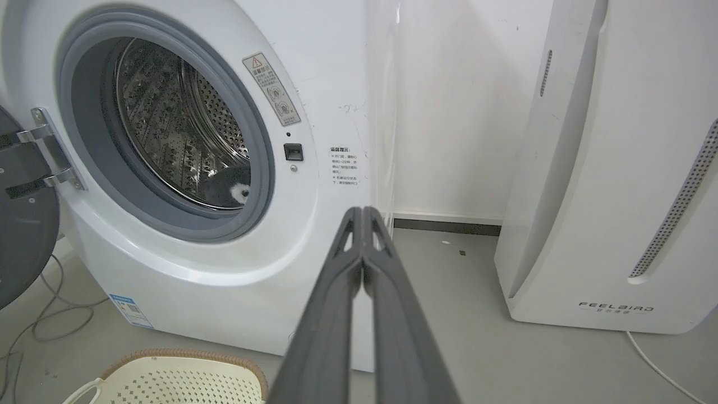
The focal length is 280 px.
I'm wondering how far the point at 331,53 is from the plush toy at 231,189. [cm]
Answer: 38.4
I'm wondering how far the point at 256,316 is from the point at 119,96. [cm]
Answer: 45.4
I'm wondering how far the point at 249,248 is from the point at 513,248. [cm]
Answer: 57.6
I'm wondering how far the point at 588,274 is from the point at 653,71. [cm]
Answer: 36.6
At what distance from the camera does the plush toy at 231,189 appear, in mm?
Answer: 548
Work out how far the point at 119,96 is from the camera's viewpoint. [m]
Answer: 0.456
